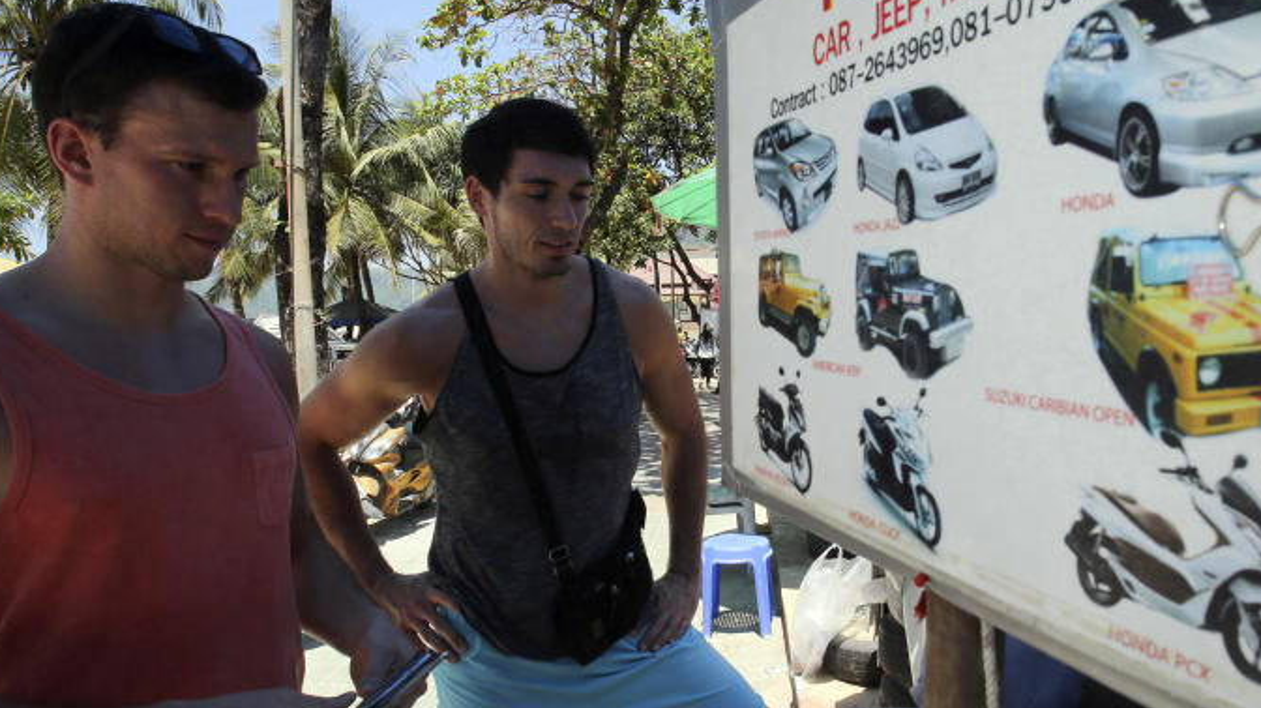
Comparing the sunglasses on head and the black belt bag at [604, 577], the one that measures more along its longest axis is the black belt bag.
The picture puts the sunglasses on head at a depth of 0.96m.
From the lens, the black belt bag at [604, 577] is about 1.44m away.
